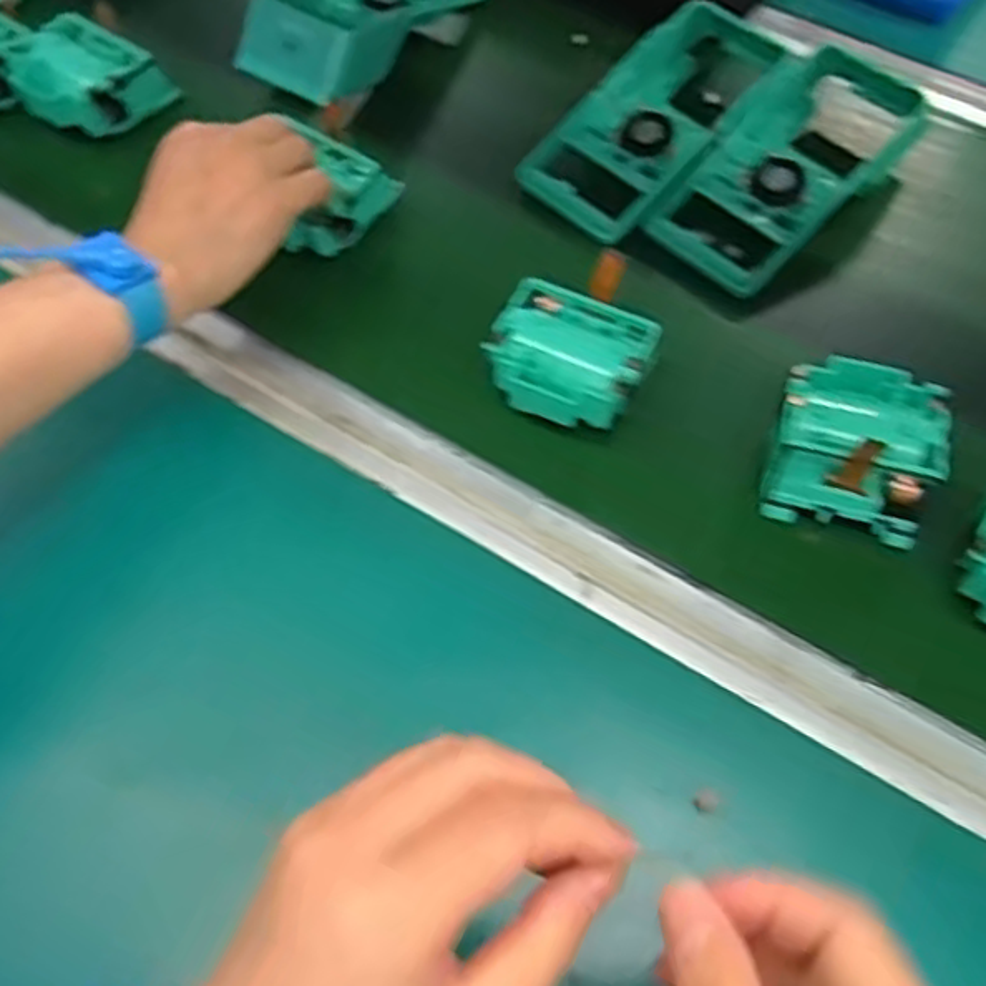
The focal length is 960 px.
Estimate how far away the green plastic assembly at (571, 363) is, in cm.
50.2
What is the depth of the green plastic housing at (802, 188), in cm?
57.8
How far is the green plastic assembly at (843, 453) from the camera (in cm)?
48.0
